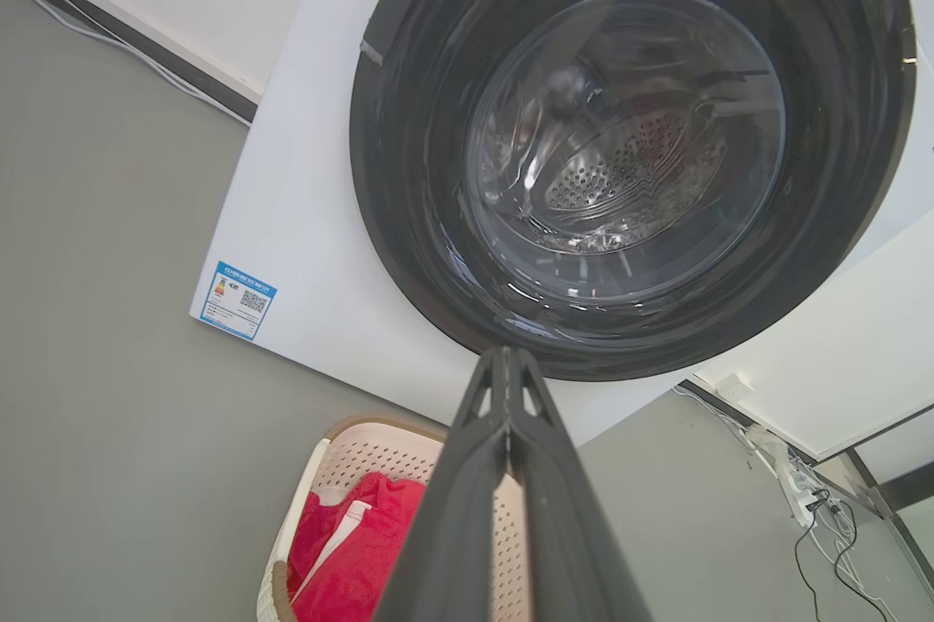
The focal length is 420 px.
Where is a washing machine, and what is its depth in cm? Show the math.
Pixel: (572, 180)
Edge pixels: (219, 221), (911, 221)
Size in pixels = 911 − 219 = 692 px
True size ≈ 73.8 cm
Depth = focal length × true size / size in pixels = 420 × 73.8 / 692 = 44.8 cm
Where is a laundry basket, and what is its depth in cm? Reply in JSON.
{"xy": [377, 443], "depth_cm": 46.8}
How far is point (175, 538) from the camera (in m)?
0.381
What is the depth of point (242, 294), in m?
0.489
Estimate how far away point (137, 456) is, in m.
0.402
